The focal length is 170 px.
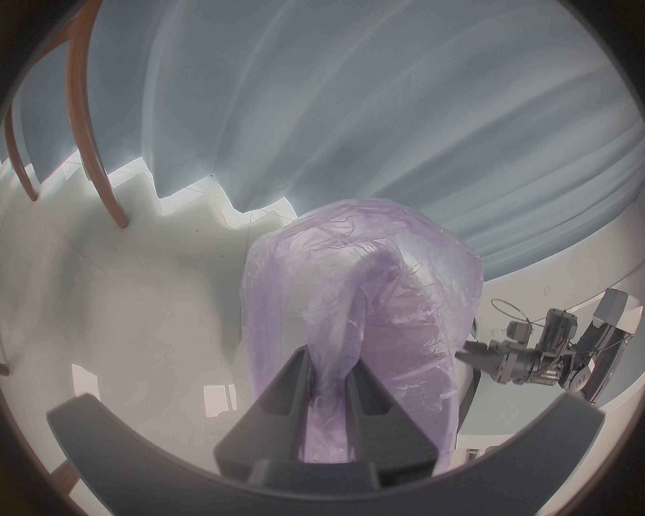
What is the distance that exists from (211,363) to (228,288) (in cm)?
15.7

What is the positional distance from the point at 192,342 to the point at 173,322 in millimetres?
53

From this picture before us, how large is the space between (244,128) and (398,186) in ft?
1.312

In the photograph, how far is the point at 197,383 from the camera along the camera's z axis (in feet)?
0.755

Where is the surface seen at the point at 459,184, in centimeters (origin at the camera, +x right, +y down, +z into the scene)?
(34.4, -18.5, 34.8)

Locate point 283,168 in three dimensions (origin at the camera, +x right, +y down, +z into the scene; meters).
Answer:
(-0.075, -0.172, 0.307)

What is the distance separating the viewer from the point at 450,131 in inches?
7.90

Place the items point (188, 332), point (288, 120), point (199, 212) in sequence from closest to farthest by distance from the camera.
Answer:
point (288, 120)
point (188, 332)
point (199, 212)

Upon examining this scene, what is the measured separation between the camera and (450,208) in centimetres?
46.8

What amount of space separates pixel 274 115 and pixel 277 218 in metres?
0.308

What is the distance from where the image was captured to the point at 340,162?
1.136 ft

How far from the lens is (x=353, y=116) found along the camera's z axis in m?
0.270

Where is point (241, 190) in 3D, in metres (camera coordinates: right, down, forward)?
(-0.168, -0.139, 0.326)

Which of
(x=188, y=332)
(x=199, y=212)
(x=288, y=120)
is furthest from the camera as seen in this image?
(x=199, y=212)

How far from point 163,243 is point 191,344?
21.2cm

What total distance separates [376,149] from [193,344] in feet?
1.661

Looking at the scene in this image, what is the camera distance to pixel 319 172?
38.4cm

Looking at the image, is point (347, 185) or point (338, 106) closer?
point (338, 106)

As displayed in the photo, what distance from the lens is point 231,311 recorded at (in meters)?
0.331

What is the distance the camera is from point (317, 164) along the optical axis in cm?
37.4

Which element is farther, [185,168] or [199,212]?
[199,212]

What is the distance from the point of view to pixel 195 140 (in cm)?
23.1

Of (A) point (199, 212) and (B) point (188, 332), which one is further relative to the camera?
(A) point (199, 212)
